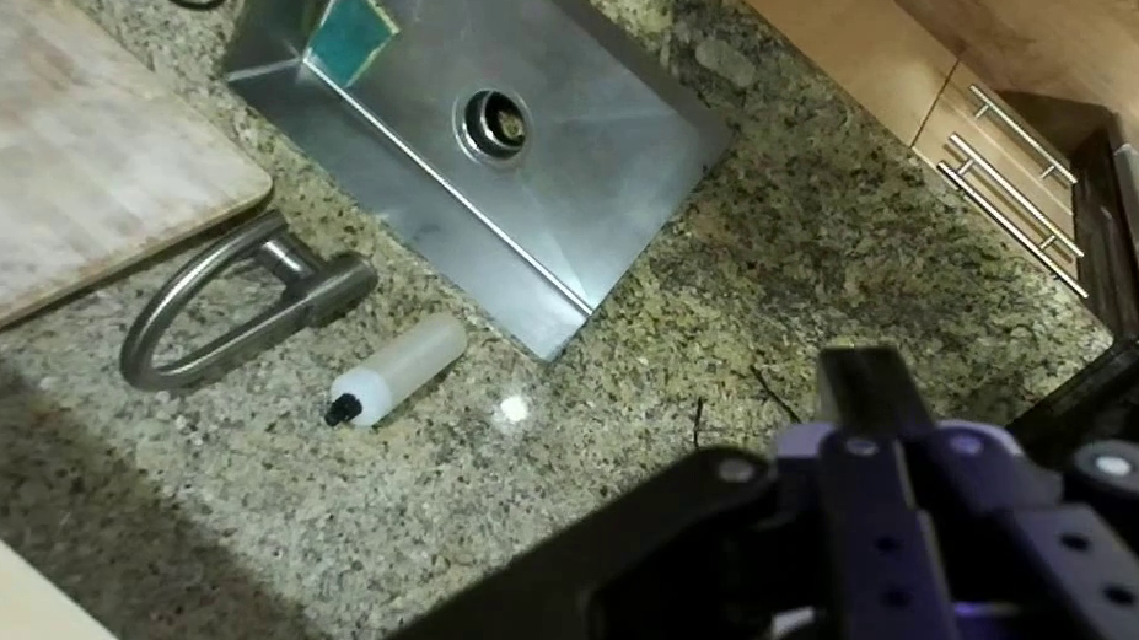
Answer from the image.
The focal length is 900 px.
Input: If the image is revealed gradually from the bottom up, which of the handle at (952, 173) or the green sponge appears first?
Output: The handle.
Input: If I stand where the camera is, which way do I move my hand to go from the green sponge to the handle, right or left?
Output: Right.
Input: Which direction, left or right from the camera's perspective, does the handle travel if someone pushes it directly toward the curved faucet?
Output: Left.
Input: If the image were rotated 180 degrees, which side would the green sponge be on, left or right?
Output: Right.
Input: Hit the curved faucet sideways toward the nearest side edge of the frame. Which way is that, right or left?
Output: Left.
